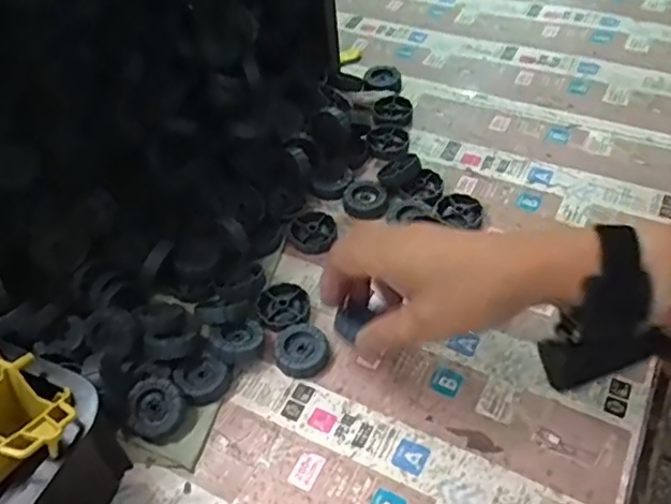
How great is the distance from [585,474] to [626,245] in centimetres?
14.6

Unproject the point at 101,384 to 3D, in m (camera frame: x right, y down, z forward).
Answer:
(-0.146, 0.082, 0.396)

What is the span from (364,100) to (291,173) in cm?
13.6

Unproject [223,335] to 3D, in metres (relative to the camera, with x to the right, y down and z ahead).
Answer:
(-0.078, 0.058, 0.446)

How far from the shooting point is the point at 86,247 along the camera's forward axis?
0.480m

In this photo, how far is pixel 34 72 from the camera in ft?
1.593

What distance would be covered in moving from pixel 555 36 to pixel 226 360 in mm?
488

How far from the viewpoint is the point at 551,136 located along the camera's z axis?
0.582 meters

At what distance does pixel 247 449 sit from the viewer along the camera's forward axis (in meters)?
0.416

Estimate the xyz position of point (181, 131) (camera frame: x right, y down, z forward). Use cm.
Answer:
(-13.0, -10.2, 53.8)

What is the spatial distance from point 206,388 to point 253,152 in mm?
208

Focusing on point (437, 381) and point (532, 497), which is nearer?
point (532, 497)

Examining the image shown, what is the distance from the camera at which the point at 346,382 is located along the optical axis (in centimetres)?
44.3

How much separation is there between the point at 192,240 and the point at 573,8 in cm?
48.6

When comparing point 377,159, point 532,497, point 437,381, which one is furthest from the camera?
point 377,159

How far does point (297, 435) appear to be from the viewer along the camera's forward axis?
42.0cm

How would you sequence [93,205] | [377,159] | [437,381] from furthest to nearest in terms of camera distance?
[377,159]
[93,205]
[437,381]

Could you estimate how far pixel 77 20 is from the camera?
49.6 cm

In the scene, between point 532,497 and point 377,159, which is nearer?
point 532,497

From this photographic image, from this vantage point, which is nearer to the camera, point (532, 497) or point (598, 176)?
point (532, 497)

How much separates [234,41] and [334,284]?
253 millimetres

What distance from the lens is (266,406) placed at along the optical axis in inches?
17.15

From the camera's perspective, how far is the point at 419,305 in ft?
1.233
